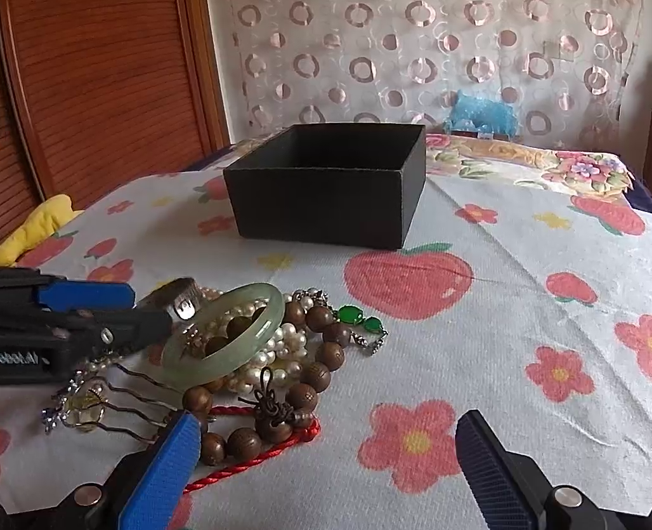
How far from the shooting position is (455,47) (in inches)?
69.20

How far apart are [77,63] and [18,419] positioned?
103.5 cm

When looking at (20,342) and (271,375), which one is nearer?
(20,342)

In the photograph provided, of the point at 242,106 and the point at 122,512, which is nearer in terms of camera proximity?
the point at 122,512

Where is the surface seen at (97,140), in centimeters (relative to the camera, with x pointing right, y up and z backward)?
(-64.1, 37.2, -93.5)

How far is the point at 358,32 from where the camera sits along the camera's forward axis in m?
1.855

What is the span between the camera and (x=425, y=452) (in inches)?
5.45

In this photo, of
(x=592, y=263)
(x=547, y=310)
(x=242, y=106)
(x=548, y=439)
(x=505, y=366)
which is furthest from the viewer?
(x=242, y=106)

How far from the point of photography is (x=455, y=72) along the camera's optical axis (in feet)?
6.012

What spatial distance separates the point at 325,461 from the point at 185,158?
1.366 meters

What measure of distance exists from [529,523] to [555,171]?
134.1 centimetres

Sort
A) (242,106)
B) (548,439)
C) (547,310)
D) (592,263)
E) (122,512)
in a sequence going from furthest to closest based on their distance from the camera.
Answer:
(242,106) → (592,263) → (547,310) → (548,439) → (122,512)

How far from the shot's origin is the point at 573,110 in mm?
1647

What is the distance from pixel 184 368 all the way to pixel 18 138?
3.160 feet

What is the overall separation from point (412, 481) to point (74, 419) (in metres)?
0.169

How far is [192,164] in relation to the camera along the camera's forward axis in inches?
51.32

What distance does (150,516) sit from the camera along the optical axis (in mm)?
68

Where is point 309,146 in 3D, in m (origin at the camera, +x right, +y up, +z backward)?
(-0.016, 0.115, -0.367)

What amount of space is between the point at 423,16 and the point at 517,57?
524 millimetres

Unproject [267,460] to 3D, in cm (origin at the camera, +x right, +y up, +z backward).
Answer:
(-2.4, -7.8, -14.3)

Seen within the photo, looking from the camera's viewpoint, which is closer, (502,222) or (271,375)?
(271,375)

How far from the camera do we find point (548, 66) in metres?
1.602

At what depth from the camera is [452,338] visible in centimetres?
19.0
